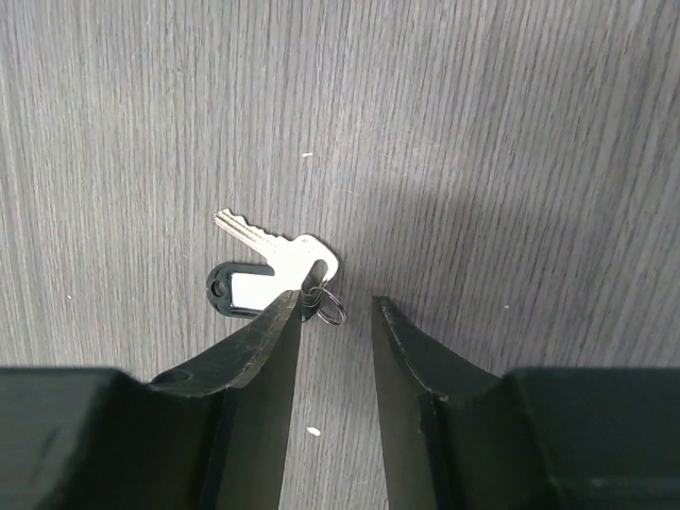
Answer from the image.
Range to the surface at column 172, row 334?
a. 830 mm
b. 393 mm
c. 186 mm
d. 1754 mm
c. 186 mm
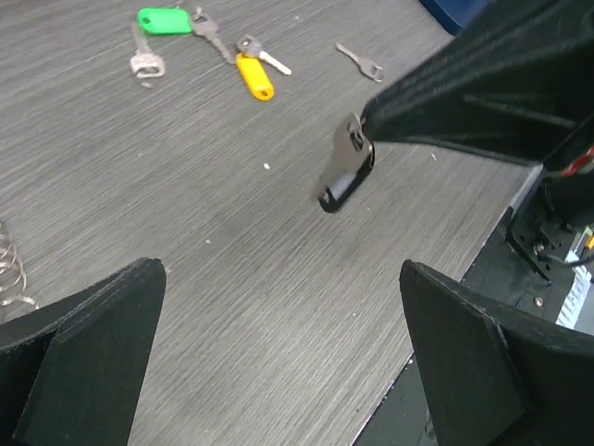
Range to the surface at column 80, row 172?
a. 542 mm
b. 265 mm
b. 265 mm
